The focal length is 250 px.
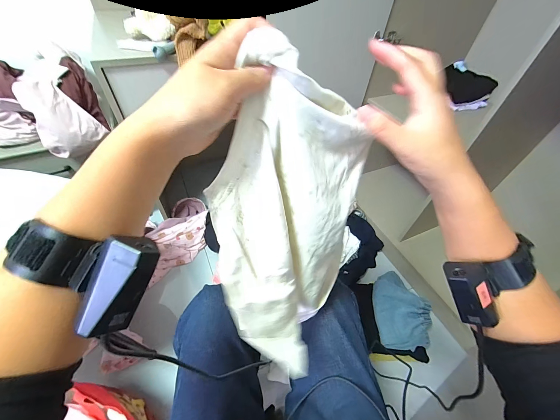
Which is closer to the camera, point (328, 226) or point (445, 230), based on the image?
point (445, 230)

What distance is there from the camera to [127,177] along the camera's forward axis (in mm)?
181

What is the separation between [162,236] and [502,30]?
165.1 cm

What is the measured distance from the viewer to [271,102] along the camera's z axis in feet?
0.754

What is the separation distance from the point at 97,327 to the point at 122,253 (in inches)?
2.12

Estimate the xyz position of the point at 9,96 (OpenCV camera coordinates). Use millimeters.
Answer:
(-848, -356, 771)

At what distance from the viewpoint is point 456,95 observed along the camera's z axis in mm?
1265

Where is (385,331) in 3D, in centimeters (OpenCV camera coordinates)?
(36.5, 42.2, 85.1)

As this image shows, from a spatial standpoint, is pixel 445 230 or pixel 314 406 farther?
pixel 314 406

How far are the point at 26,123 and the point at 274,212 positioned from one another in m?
1.076

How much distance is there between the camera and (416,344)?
832 mm

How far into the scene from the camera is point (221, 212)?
0.875 feet

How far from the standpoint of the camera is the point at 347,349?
18.74 inches

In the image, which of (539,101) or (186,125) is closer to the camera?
(186,125)

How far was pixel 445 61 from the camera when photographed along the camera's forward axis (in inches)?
48.63

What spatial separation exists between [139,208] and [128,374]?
0.981 metres

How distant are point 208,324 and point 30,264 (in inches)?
15.12

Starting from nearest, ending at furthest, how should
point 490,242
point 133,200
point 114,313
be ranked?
point 114,313 < point 133,200 < point 490,242

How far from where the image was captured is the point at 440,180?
0.755ft

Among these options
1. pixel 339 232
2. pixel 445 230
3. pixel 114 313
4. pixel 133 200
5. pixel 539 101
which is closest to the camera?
pixel 114 313

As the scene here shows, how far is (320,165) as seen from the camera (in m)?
0.279

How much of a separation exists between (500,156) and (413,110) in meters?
1.338

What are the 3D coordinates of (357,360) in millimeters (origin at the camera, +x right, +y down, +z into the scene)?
(148, 288, 470)
